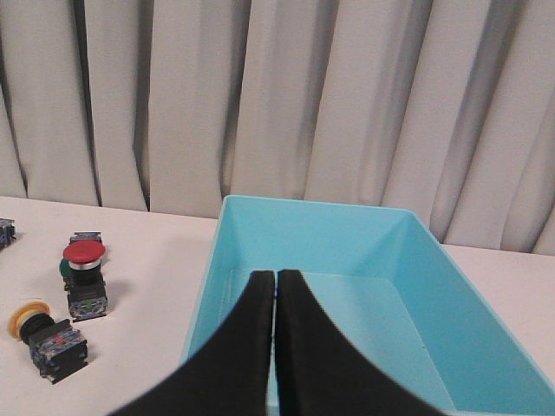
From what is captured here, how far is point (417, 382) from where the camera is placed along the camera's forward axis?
0.412m

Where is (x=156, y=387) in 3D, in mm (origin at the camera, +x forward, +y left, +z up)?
(63, 17, -28)

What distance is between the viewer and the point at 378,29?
55.8 cm

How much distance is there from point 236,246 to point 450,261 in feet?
0.852

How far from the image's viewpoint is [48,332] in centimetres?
38.1

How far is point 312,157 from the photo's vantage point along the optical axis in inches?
25.56

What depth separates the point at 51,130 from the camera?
25.43 inches

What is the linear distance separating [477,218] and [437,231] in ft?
0.208

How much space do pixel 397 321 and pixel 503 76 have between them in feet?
1.182

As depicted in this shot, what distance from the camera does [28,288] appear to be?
0.486 m

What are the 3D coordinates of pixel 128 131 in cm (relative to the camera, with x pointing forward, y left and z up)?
(63.6, 21.6, 9.9)

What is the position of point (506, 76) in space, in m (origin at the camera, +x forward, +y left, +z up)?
(0.580, -0.311, 0.163)

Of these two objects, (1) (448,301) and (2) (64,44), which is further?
(2) (64,44)

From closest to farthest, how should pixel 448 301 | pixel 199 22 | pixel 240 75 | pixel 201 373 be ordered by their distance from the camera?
pixel 201 373, pixel 448 301, pixel 199 22, pixel 240 75

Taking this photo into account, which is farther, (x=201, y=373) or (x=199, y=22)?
(x=199, y=22)

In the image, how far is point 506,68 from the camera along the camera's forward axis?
0.577m

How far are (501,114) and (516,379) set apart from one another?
40.1cm

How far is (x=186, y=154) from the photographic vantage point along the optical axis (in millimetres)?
649

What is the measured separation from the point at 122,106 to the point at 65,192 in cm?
19.4

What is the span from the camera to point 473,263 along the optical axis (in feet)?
2.150

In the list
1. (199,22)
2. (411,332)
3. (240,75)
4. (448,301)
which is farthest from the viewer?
(240,75)

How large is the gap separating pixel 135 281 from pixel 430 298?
34.3cm
